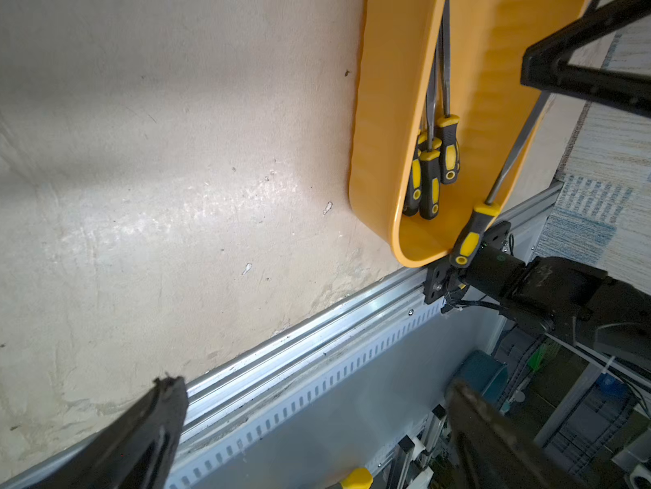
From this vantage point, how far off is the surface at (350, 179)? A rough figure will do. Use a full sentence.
The surface at (350, 179) sits 213 millimetres from the camera.

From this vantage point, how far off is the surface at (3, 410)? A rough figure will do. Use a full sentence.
The surface at (3, 410) sits 150 millimetres from the camera.

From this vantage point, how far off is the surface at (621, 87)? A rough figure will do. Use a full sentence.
The surface at (621, 87) sits 125 millimetres from the camera.

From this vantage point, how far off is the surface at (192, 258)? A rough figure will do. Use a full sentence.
The surface at (192, 258) sits 175 millimetres from the camera.

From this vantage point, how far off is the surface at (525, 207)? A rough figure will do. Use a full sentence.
The surface at (525, 207) sits 475 millimetres from the camera.

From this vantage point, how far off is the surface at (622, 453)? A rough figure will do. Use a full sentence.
The surface at (622, 453) sits 608 millimetres from the camera.

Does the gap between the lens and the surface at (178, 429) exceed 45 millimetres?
yes

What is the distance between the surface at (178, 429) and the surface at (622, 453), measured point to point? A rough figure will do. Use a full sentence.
Measured in 3D, the distance from the surface at (178, 429) to the surface at (622, 453) is 921 millimetres.

